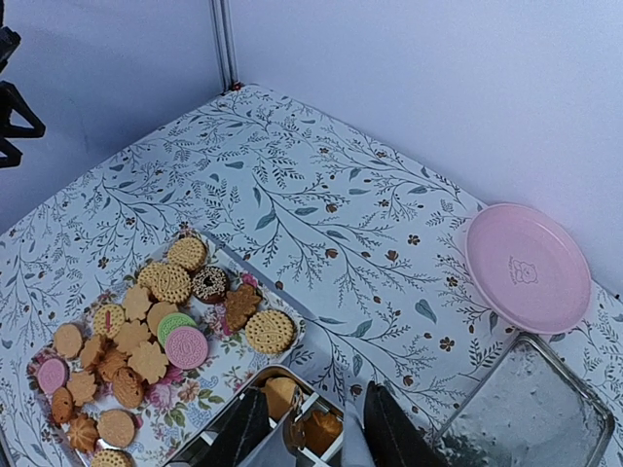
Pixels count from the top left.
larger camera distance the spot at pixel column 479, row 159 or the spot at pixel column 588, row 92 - the spot at pixel column 479, row 159
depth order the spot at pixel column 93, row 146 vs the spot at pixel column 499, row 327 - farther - the spot at pixel column 93, row 146
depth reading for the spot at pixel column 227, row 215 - 43.7 cm
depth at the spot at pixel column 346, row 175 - 48.7 cm
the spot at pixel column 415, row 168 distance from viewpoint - 49.8 cm
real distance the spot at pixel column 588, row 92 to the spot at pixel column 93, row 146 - 81.4 cm
